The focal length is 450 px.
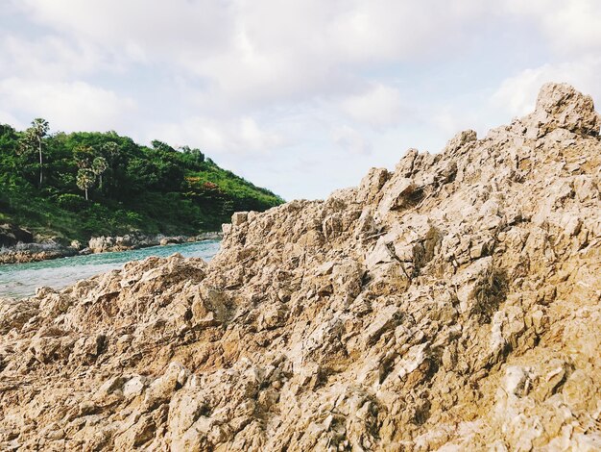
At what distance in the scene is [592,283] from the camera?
971cm

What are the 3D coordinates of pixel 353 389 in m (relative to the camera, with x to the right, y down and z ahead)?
(1.03, 3.17, 8.79)

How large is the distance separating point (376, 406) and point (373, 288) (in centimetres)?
318

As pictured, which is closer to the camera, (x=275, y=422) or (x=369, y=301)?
(x=275, y=422)

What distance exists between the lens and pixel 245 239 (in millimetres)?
16672

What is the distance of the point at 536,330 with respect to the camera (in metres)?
9.38

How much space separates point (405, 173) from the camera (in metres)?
17.8

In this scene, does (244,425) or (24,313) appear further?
(24,313)

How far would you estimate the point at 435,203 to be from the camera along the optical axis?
1552 centimetres

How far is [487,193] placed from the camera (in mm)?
13711

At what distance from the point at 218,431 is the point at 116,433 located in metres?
2.24

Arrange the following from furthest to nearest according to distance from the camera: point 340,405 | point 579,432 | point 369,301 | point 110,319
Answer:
point 110,319, point 369,301, point 340,405, point 579,432

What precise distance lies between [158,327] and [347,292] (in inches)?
192

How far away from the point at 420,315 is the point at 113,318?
8658mm

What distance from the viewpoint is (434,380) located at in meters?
8.88

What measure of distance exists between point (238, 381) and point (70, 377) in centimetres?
460

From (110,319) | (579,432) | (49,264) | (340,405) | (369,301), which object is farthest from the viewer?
(49,264)

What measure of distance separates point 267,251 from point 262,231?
140 cm

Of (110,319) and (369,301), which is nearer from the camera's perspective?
(369,301)

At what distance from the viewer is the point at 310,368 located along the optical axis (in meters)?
9.44

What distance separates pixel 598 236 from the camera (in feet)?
33.7

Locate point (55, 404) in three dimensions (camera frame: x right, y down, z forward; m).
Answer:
(-5.25, 3.81, 9.73)

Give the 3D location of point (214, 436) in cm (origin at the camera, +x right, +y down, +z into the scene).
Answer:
(-158, 385, 834)
